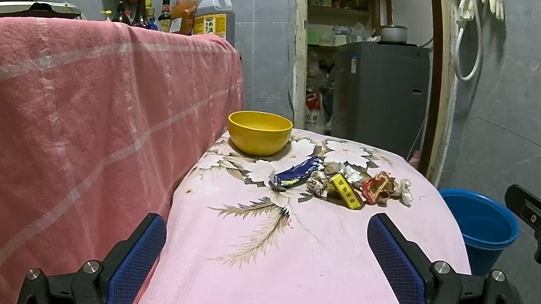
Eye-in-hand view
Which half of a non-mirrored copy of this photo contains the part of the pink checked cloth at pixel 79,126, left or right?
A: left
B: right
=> A
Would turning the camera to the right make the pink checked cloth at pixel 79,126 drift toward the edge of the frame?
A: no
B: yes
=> B
